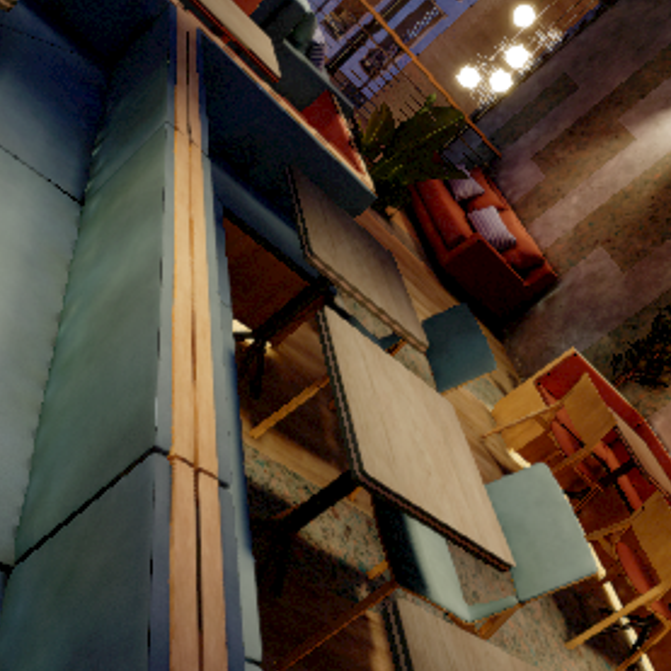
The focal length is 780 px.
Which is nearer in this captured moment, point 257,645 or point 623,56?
point 257,645

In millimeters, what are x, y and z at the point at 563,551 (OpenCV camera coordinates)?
(734, 681, 2511)

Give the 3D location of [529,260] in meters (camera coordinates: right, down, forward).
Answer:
(2.02, -0.80, 7.95)

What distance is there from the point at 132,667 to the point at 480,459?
433 cm

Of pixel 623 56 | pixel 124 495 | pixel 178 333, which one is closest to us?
pixel 124 495

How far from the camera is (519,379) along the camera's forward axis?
7.63 meters

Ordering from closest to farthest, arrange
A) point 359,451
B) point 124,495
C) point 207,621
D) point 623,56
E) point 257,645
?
point 207,621, point 124,495, point 257,645, point 359,451, point 623,56

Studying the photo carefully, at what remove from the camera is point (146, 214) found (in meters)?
1.80

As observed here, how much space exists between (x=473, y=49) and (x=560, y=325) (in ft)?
19.4

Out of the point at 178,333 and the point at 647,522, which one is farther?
the point at 647,522

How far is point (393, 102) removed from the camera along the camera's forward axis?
494 inches

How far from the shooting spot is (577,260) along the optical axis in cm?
791

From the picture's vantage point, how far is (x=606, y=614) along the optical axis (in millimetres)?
5092

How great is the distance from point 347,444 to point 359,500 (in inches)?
64.1

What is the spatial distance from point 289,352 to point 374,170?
1.18 m

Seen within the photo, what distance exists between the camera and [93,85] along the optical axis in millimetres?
2833

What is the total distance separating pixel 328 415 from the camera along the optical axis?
3724 millimetres

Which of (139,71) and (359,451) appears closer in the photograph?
(359,451)

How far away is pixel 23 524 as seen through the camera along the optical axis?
137cm

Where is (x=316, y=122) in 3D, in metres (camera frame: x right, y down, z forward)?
(-0.11, -1.26, 4.45)

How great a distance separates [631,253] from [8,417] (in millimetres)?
6991

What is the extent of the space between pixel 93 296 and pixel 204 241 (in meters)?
0.28

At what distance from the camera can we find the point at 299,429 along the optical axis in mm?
3405
